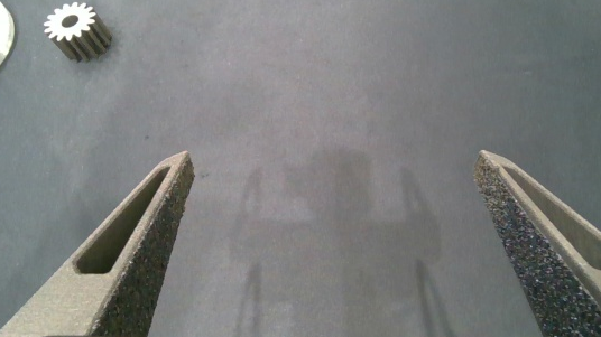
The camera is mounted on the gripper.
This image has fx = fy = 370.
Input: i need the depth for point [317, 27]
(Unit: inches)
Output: 12.4
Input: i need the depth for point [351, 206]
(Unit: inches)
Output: 9.6
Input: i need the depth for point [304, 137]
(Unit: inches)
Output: 10.6
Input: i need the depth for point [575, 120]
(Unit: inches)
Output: 10.3
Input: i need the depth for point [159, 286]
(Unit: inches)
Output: 3.7
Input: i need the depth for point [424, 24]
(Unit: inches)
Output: 12.2
